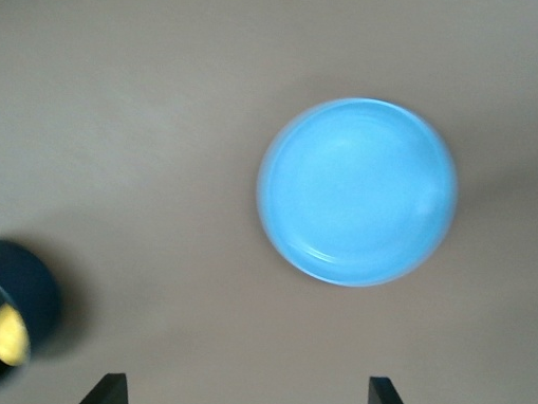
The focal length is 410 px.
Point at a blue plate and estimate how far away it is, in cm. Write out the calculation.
Location: (356, 183)
Endpoints: (257, 192), (456, 192)
Apparent size = 456 − 257 = 199 px
Real size ≈ 20.8 cm
Distance = focal length × real size ÷ apparent size = 410 × 20.8 ÷ 199 = 42.9 cm
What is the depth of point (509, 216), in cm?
44.5
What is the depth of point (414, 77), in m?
0.417
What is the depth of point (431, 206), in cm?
43.4
